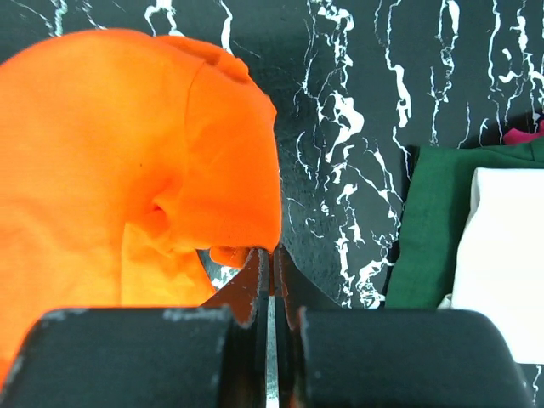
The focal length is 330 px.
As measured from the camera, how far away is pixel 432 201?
0.968 feet

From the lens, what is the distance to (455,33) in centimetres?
28.9

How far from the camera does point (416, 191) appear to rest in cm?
29.5

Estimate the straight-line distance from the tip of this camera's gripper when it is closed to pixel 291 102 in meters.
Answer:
0.161

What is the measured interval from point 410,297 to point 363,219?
0.090 meters

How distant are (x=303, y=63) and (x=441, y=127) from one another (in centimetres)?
13.9

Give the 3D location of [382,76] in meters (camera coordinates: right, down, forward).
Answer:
(0.091, -0.111, 0.282)

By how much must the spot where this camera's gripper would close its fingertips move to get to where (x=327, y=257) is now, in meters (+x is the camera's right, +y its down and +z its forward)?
(0.048, 0.025, 0.148)

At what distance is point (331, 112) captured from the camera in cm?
27.8

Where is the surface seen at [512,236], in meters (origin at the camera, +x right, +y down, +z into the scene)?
(0.196, 0.024, 0.272)

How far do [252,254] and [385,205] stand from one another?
207mm

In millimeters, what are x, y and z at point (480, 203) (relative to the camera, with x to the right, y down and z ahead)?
(166, -3, 267)

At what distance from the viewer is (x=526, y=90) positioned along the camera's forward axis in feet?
1.020

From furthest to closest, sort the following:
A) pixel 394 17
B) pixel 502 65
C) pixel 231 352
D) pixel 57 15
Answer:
pixel 502 65
pixel 394 17
pixel 57 15
pixel 231 352

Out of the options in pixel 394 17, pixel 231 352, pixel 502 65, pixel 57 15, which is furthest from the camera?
pixel 502 65

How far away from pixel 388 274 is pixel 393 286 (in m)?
0.012

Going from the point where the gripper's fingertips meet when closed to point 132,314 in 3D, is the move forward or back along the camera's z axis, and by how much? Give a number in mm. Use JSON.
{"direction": "back", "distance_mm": 115}

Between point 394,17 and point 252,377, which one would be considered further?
point 394,17

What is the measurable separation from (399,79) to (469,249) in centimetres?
15.8

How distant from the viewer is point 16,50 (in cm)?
22.7

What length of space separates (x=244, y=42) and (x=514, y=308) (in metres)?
0.323

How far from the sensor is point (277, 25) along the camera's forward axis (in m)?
0.259

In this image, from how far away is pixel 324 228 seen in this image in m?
0.293

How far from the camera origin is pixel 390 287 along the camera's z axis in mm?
311

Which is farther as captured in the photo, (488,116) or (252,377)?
(488,116)

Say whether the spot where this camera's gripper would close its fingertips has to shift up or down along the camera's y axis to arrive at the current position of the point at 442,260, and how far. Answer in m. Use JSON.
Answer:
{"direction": "down", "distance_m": 0.029}

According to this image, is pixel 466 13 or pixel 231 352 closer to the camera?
pixel 231 352
